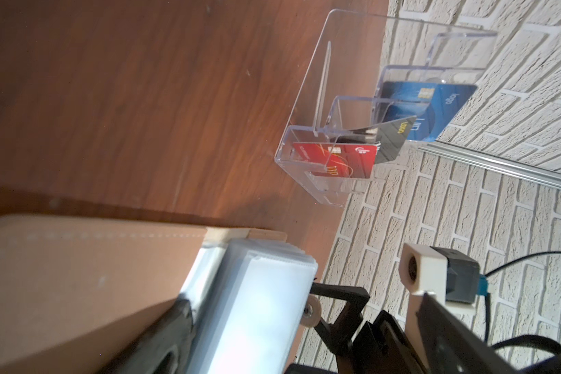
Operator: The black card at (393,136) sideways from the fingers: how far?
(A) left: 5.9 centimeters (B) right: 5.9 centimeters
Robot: (B) right: 5.9 centimeters
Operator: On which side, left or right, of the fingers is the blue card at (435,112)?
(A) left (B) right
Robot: (B) right
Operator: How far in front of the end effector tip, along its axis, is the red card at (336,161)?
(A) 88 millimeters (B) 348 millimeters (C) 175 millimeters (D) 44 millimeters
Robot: (A) 88 millimeters
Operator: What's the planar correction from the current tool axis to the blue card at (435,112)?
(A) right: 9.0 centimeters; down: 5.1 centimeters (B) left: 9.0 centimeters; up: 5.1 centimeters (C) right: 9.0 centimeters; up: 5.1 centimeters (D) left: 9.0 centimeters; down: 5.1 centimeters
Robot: (C) right: 9.0 centimeters; up: 5.1 centimeters
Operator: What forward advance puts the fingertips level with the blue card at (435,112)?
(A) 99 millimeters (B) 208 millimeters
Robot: (A) 99 millimeters
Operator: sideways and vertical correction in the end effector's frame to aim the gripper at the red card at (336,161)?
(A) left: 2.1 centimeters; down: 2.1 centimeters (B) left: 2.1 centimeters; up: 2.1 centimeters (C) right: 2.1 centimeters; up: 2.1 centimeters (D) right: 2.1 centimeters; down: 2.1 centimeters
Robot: (C) right: 2.1 centimeters; up: 2.1 centimeters
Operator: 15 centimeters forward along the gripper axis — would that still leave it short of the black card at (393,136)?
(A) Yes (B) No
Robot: (B) No
